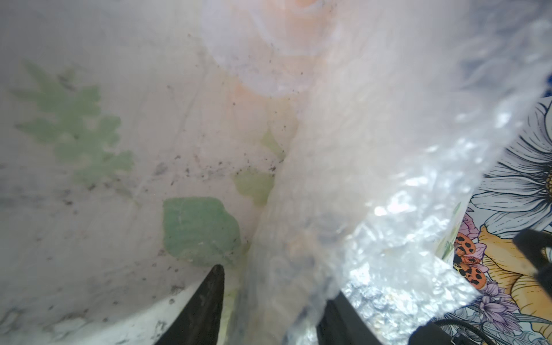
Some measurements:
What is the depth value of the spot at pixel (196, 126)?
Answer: about 7.5 cm
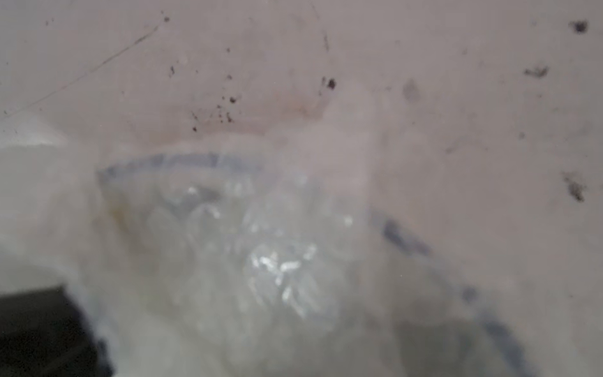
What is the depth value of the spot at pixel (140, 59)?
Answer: about 12.9 cm
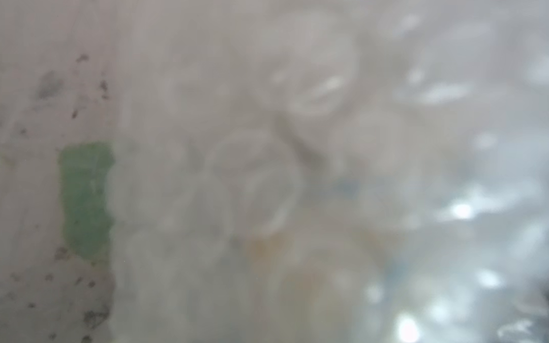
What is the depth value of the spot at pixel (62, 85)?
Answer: about 5.3 cm
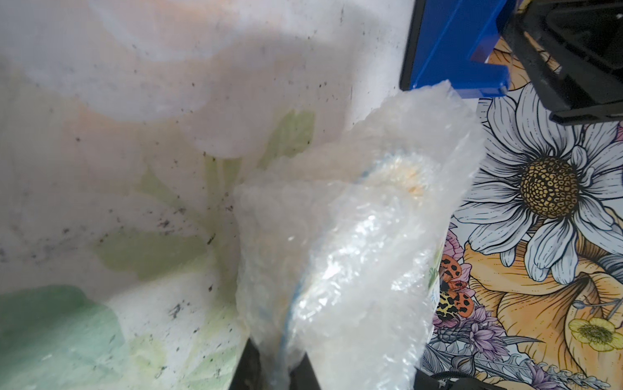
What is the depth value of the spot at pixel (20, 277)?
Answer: about 6.3 cm
